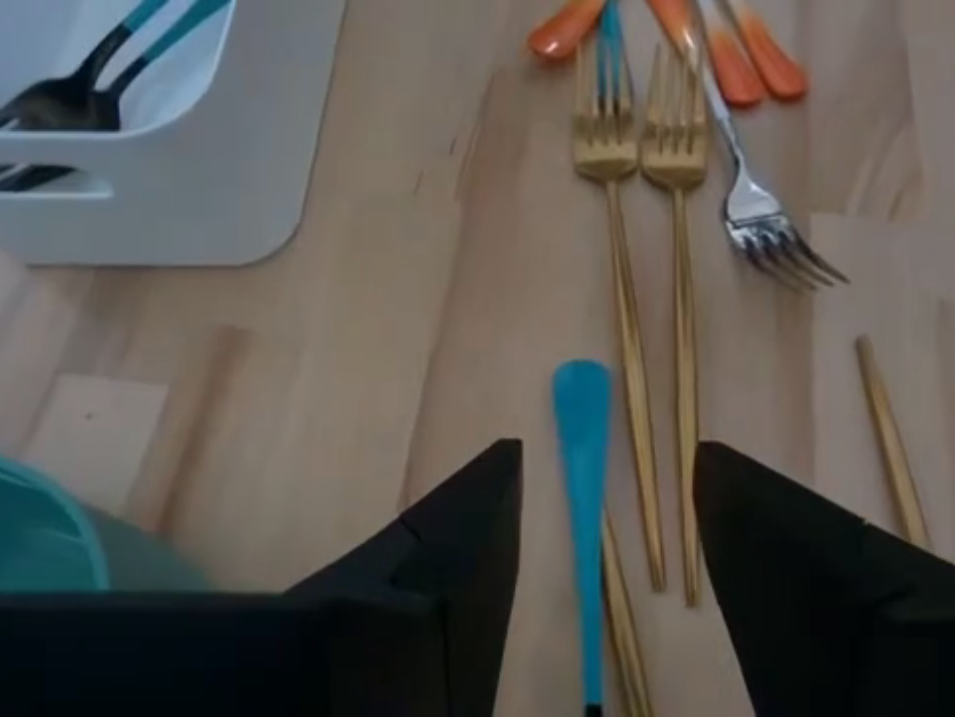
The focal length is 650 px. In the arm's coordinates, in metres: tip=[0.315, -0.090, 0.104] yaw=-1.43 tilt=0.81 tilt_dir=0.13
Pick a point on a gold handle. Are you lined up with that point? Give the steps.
Gold handle: at (623, 281)
Spot straight below the gripper: (587, 572)
Error right in the picture ≈ 0.015 m
Error up in the picture ≈ 0.105 m
Picture right, in the arm's axes = (cos(yaw), sin(yaw)) = (cos(-1.43), sin(-1.43)) = (0.140, -0.990)
Picture up, in the arm's axes = (-sin(yaw), cos(yaw)) = (0.990, 0.140)
Move = error right × picture right + error up × picture up = 0.015 × (0.140, -0.990) + 0.105 × (0.990, 0.140) = (0.106, 0.000) m
New position = tip + move = (0.315, -0.090) + (0.106, 0.000) = (0.421, -0.090) m
Length of the move = √(0.106² + 0.000²) = 0.106 m
Lined up (within 0.02 m)? 0.106 ≥ 0.02, so no
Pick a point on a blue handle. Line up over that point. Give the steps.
Blue handle: at (583, 379)
Spot straight below the gripper: (587, 572)
Error right in the picture ≈ -0.001 m
Error up in the picture ≈ 0.066 m
Picture right, in the arm's axes = (cos(yaw), sin(yaw)) = (cos(-1.43), sin(-1.43)) = (0.140, -0.990)
Picture up, in the arm's axes = (-sin(yaw), cos(yaw)) = (0.990, 0.140)
Move = error right × picture right + error up × picture up = -0.001 × (0.140, -0.990) + 0.066 × (0.990, 0.140) = (0.065, 0.010) m
New position = tip + move = (0.315, -0.090) + (0.065, 0.010) = (0.380, -0.080) m
Length of the move = √(0.065² + 0.010²) = 0.066 m
Lined up to begin with (within 0.02 m)? 0.066 ≥ 0.02, so no
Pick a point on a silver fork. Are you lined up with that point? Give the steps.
Silver fork: at (764, 238)
Spot straight below the gripper: (587, 572)
Error right in the picture ≈ 0.071 m
Error up in the picture ≈ 0.125 m
Picture right, in the arm's axes = (cos(yaw), sin(yaw)) = (cos(-1.43), sin(-1.43)) = (0.140, -0.990)
Picture up, in the arm's axes = (-sin(yaw), cos(yaw)) = (0.990, 0.140)
Move = error right × picture right + error up × picture up = 0.071 × (0.140, -0.990) + 0.125 × (0.990, 0.140) = (0.134, -0.053) m
New position = tip + move = (0.315, -0.090) + (0.134, -0.053) = (0.449, -0.143) m
Length of the move = √(0.134² + (-0.053)²) = 0.144 m
Lined up (within 0.02 m)? 0.144 ≥ 0.02, so no
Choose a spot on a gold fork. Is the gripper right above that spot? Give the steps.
Gold fork: at (677, 130)
Spot straight below the gripper: (587, 572)
Error right in the picture ≈ 0.040 m
Error up in the picture ≈ 0.177 m
Picture right, in the arm's axes = (cos(yaw), sin(yaw)) = (cos(-1.43), sin(-1.43)) = (0.140, -0.990)
Picture up, in the arm's axes = (-sin(yaw), cos(yaw)) = (0.990, 0.140)
Move = error right × picture right + error up × picture up = 0.040 × (0.140, -0.990) + 0.177 × (0.990, 0.140) = (0.181, -0.015) m
New position = tip + move = (0.315, -0.090) + (0.181, -0.015) = (0.496, -0.105) m
Length of the move = √(0.181² + (-0.015)²) = 0.182 m
Lined up (within 0.02 m)? 0.182 ≥ 0.02, so no
